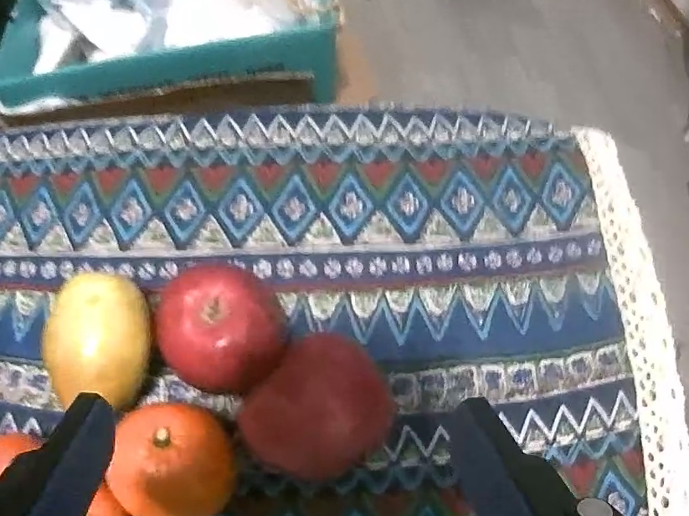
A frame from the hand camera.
> Teleop here, how wide is the dark red fruit so I can set the jaws?
58 mm.
> Depth to the dark red fruit, please.
218 mm.
